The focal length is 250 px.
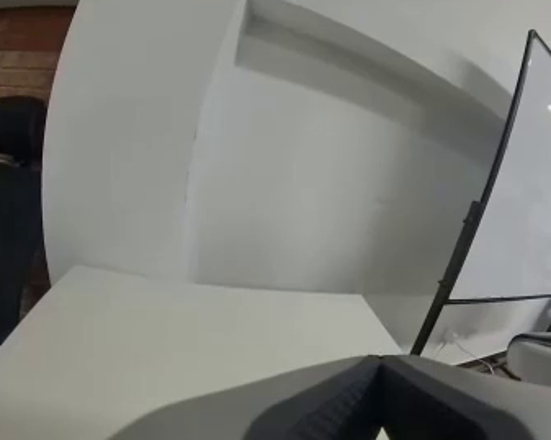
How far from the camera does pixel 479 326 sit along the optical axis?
1050 mm

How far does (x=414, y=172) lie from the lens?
78.9 cm

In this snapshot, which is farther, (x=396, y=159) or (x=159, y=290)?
(x=396, y=159)

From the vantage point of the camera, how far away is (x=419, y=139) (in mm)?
755

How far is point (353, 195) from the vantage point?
0.80 metres

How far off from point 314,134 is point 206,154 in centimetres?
31.9

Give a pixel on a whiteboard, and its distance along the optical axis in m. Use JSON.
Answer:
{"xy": [533, 200], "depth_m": 0.514}

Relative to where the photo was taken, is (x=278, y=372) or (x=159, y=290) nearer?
(x=278, y=372)

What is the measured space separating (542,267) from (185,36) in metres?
1.42

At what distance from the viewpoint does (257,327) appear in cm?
52.3

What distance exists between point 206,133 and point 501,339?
2.10 meters

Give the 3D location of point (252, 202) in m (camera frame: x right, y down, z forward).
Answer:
(-0.070, -0.055, 0.783)

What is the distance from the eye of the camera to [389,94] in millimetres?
706

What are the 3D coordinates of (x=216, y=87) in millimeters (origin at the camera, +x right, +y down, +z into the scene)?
(-153, -311, 581)

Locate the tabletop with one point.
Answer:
[126,329]

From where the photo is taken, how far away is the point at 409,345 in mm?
1049

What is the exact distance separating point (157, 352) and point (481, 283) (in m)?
0.88

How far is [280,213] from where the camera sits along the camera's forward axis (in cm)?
79.9
